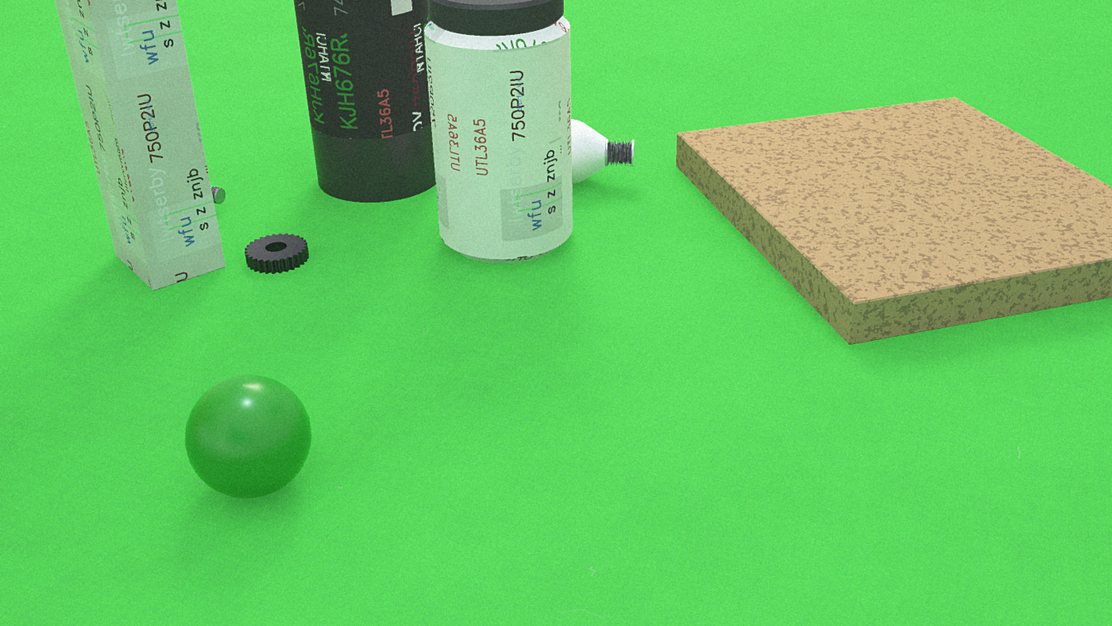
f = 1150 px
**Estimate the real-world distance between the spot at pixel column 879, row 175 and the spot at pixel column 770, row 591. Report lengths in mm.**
319 millimeters

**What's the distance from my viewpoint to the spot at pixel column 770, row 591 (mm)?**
397 millimeters

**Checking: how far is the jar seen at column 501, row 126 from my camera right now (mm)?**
563 millimeters

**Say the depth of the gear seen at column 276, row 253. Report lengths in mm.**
607 millimeters

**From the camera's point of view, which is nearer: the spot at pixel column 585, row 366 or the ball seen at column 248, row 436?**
The ball seen at column 248, row 436

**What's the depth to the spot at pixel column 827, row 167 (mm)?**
653 millimeters

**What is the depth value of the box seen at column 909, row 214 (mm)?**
598 millimeters

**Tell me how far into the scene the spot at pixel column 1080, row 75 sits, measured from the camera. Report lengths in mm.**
847 millimeters

